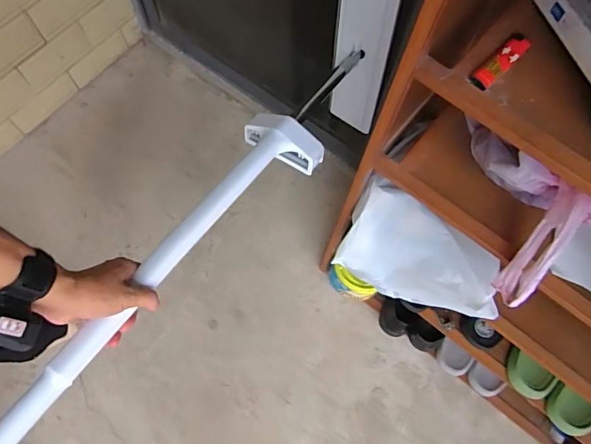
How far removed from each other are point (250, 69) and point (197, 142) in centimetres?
26.0

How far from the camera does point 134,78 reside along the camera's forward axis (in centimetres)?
133.0

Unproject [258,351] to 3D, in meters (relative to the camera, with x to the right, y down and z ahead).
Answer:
(-0.090, 0.312, 1.051)

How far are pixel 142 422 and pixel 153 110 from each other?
848 mm

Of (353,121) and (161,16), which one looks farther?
(161,16)

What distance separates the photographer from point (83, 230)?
1.133m

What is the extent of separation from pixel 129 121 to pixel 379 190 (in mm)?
902

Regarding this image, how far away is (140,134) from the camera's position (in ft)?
4.175

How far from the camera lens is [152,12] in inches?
49.85

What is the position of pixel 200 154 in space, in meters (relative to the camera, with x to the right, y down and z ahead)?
(-0.270, -0.193, 1.239)

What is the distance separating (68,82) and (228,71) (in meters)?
0.457

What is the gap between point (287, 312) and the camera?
1097 millimetres

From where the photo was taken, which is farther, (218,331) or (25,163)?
(25,163)

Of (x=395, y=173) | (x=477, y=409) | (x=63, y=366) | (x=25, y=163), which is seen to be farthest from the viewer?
(x=25, y=163)

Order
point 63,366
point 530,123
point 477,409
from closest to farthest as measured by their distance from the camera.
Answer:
1. point 530,123
2. point 63,366
3. point 477,409

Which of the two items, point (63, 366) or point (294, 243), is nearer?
point (63, 366)

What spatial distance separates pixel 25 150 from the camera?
1.217 m

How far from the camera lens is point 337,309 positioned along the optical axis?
111.4 cm

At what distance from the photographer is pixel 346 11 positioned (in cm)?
80.2

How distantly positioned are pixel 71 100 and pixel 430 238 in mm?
1112

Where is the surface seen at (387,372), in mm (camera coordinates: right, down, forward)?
(223, 367, 1061)

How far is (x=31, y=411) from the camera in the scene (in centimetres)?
47.4

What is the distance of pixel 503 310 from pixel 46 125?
1256 millimetres
